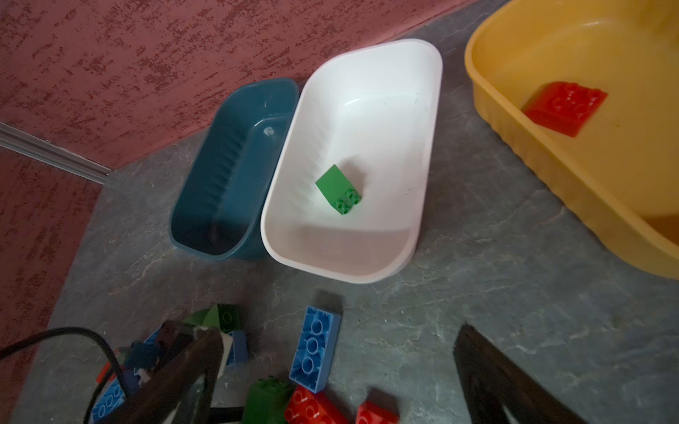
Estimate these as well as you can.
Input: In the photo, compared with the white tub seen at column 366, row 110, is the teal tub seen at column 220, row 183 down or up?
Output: down
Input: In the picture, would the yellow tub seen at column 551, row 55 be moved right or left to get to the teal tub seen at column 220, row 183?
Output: left
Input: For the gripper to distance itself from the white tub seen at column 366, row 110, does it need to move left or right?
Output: left
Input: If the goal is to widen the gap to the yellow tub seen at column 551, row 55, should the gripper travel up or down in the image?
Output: down
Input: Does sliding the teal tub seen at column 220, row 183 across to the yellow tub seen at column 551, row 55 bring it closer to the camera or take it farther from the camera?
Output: closer
